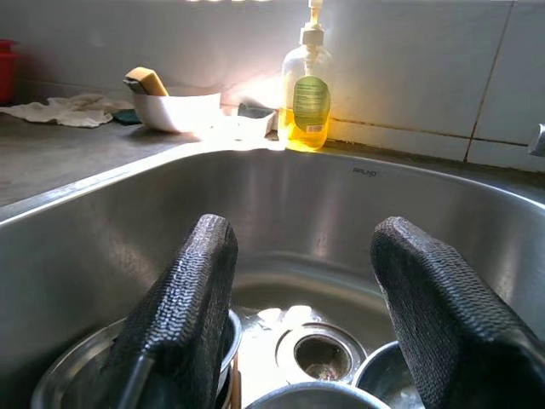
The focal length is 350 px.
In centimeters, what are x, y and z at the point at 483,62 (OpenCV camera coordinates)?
(25.0, -16.4, 41.1)

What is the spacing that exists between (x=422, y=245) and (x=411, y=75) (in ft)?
1.416

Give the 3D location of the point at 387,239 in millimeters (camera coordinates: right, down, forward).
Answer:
(31, 11, 93)

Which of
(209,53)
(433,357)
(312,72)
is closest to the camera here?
(433,357)

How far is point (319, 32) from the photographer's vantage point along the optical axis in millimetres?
427

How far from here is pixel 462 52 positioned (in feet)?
1.363

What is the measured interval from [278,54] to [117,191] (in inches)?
12.31

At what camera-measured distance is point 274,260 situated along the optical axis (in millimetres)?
506

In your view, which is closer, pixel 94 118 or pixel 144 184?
pixel 144 184

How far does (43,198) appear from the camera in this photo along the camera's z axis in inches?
11.34

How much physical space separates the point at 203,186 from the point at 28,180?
184mm

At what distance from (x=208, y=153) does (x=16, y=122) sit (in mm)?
336

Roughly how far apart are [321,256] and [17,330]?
1.168 ft

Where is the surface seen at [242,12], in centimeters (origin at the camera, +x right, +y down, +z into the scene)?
(-4.6, -28.0, 51.4)

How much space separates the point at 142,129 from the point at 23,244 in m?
0.312

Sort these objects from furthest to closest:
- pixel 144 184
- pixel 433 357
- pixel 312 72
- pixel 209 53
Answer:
pixel 209 53 > pixel 312 72 > pixel 144 184 > pixel 433 357

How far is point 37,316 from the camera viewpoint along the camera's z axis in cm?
27.7

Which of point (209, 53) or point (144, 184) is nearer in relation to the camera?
point (144, 184)

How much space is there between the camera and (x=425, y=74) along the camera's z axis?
0.440m

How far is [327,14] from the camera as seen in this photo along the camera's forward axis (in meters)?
0.464

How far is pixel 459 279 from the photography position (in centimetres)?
6.6

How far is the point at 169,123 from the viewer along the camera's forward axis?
0.498 m

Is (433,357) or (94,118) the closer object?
(433,357)
